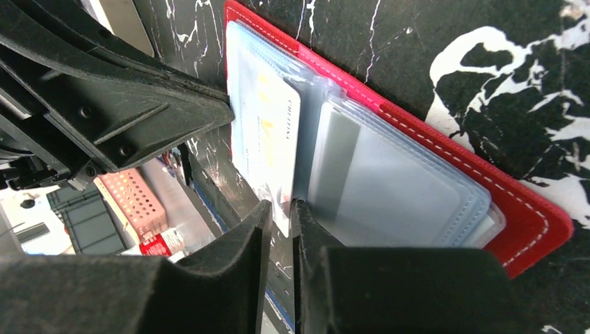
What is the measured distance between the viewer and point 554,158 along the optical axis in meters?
0.07

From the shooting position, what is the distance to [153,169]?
60.3 cm

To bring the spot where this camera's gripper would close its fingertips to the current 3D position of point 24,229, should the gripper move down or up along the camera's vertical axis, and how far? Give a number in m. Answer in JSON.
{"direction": "down", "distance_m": 0.458}

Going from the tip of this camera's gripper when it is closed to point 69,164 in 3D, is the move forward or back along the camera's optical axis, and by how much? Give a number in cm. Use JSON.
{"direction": "forward", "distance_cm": 2.3}

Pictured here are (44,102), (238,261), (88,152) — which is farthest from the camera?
(88,152)

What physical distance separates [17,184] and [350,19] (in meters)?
0.38

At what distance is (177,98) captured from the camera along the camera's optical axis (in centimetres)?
16.4

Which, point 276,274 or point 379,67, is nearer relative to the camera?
point 379,67

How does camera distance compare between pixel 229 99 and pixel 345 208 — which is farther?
pixel 229 99

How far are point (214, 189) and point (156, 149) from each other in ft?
0.43

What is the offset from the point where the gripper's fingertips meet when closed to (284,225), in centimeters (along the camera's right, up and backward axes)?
(0.2, -1.1, -1.0)

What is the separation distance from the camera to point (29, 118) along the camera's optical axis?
0.16m

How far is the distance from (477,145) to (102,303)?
88 mm

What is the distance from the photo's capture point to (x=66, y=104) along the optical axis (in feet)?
0.52

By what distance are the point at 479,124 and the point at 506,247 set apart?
35 millimetres

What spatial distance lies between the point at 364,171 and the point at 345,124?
0.69 inches

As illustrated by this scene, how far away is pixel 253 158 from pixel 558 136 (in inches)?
5.07

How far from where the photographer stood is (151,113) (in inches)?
6.65

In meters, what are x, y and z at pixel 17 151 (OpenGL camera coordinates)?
(-0.176, 0.012, -0.189)

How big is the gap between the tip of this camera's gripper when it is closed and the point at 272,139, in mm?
33

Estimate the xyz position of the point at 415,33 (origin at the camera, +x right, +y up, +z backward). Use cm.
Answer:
(3.3, 3.8, -8.3)

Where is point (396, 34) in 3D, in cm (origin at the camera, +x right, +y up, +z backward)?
(2.9, 3.9, -8.7)

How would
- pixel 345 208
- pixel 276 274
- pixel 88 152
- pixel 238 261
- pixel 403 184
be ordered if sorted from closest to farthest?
pixel 238 261 → pixel 403 184 → pixel 345 208 → pixel 88 152 → pixel 276 274

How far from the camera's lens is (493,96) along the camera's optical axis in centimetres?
7.4

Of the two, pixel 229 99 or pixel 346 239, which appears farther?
pixel 229 99

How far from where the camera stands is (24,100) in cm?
14.8

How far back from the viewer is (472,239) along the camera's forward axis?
81 millimetres
